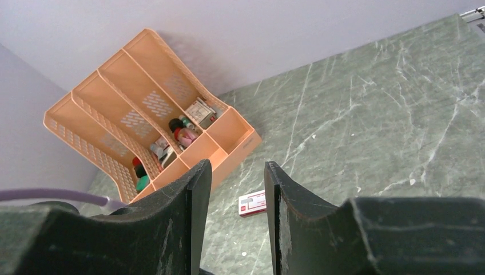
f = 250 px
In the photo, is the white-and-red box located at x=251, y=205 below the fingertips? yes
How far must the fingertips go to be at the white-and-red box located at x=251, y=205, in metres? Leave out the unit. 0.348
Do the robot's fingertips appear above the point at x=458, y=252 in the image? yes
